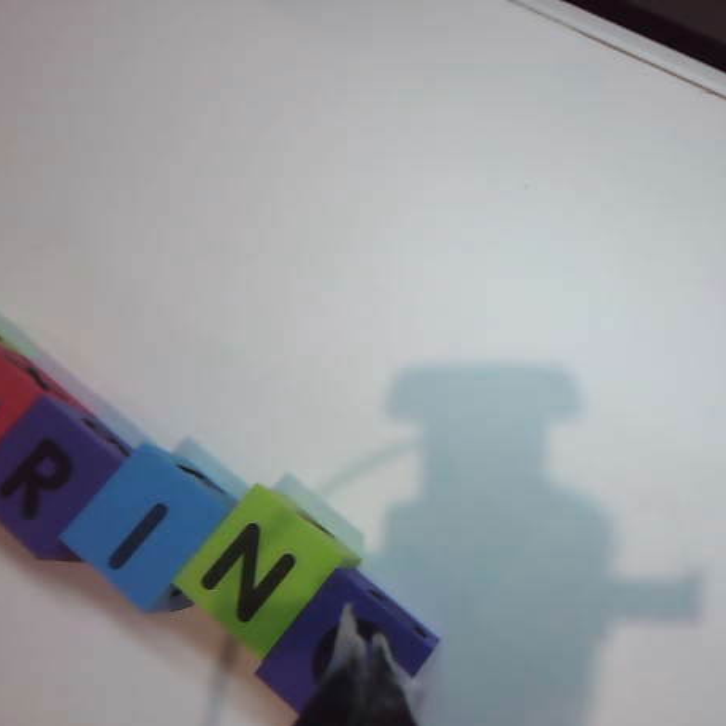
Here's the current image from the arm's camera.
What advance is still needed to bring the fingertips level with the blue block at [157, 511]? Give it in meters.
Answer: I'd say 0.162 m.
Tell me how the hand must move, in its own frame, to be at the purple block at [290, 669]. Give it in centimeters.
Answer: You'd move 4.8 cm left, 16.1 cm down and 11.7 cm forward.
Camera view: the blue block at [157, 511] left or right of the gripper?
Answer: I'm going with left.
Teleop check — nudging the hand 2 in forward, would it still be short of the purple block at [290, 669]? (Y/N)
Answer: Y
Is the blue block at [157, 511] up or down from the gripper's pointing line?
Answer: For pointing at the blue block at [157, 511], the required vertical shift in the end effector's frame is down.
